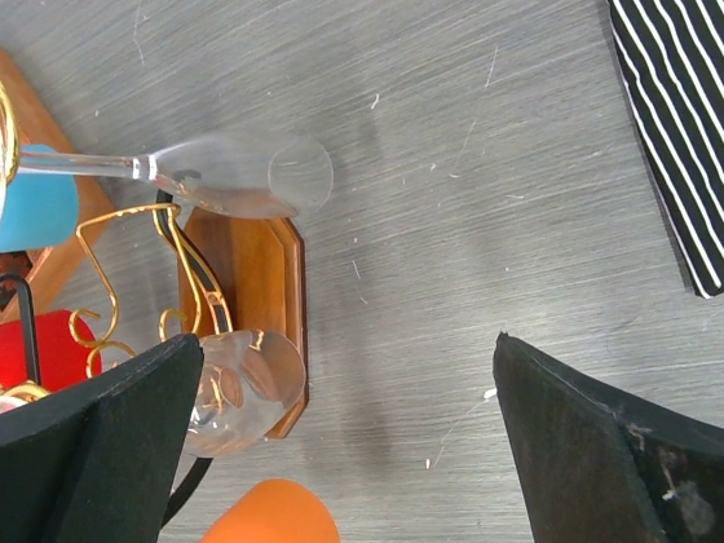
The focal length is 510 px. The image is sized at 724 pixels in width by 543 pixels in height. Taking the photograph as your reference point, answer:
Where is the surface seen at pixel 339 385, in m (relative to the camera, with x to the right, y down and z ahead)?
(-0.020, 0.100, 0.443)

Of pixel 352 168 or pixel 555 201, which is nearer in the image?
pixel 555 201

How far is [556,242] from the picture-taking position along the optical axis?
0.365 metres

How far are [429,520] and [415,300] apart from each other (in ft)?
0.608

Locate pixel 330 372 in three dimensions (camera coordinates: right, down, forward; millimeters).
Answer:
(-28, 89, 445)

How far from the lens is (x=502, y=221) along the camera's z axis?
37.9 cm

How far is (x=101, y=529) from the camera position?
0.293 ft

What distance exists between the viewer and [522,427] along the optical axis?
0.407 feet

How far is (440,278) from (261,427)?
0.588 feet

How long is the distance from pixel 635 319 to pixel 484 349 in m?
0.106

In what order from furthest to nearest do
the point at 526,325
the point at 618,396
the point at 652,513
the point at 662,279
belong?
the point at 526,325, the point at 662,279, the point at 618,396, the point at 652,513

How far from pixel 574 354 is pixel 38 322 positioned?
40.5 centimetres

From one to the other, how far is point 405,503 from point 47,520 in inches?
15.61

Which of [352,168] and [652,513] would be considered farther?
[352,168]

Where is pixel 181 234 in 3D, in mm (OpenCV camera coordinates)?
(-145, -29, 405)

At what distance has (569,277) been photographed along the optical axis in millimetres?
363

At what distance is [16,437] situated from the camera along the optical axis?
0.233ft

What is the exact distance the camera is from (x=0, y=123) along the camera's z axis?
17.1cm

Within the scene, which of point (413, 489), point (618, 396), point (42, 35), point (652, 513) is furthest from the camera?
point (42, 35)

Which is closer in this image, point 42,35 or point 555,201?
point 555,201

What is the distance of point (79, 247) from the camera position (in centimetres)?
53.8

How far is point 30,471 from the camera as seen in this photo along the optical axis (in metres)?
0.070

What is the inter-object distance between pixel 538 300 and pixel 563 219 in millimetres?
61
